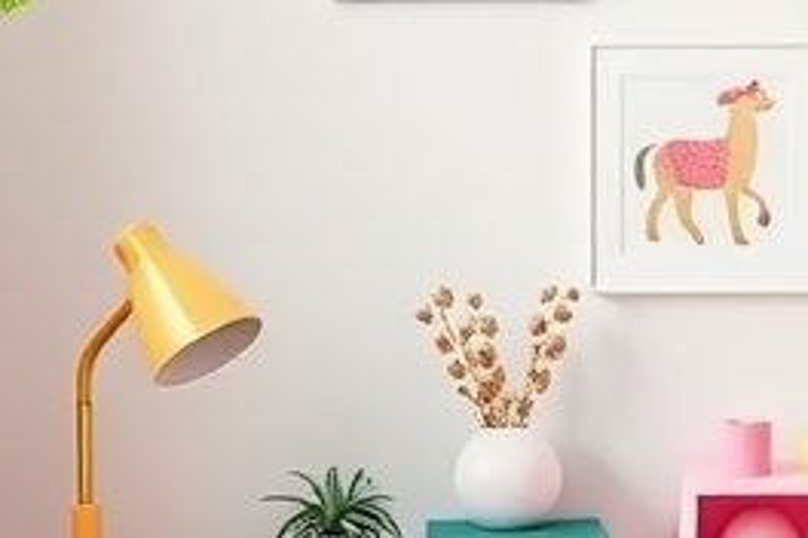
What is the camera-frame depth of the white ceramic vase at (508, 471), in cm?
392.0
